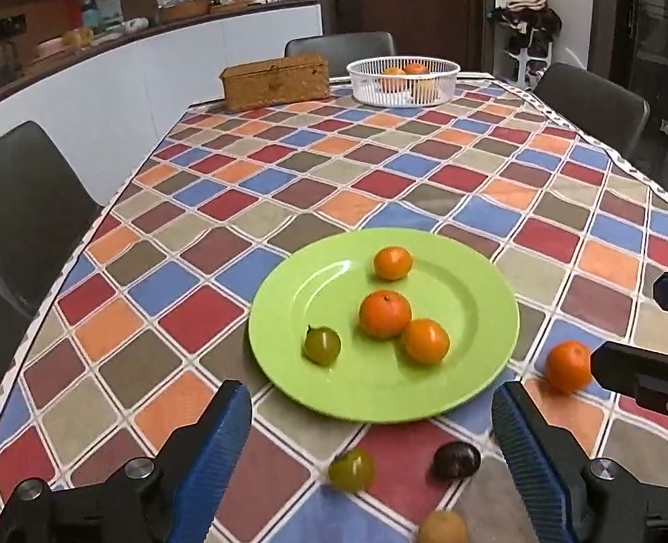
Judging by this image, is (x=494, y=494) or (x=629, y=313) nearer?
(x=494, y=494)

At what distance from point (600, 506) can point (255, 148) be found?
724 millimetres

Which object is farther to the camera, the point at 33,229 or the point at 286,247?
the point at 33,229

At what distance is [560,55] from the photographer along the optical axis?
175.1cm

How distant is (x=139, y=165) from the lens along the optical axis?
0.731m

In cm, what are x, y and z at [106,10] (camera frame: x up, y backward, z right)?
(142.4, -169.1, -128.6)

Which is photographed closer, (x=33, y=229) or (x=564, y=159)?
(x=564, y=159)

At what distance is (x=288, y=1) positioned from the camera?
1665 millimetres

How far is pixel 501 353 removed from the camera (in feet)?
0.923

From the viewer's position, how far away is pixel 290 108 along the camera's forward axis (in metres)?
0.889

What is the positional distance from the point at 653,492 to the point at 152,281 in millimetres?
459

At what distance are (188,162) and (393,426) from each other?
0.605m

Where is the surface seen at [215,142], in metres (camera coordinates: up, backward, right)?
(0.252, -0.764, -0.235)

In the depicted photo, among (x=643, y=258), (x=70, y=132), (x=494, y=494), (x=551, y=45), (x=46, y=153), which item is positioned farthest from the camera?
(x=551, y=45)

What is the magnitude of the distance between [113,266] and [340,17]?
2.163 metres

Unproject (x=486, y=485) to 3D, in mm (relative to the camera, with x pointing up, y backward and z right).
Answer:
(-135, -222, 93)

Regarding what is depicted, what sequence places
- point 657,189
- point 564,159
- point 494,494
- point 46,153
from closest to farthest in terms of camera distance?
point 494,494 → point 657,189 → point 564,159 → point 46,153

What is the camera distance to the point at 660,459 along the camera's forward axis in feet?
0.666

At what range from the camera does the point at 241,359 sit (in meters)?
0.330

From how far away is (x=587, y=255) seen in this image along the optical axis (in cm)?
38.8

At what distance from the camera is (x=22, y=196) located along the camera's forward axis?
80.2 cm

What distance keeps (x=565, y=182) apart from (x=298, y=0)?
5.606ft

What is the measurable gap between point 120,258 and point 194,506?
472 millimetres
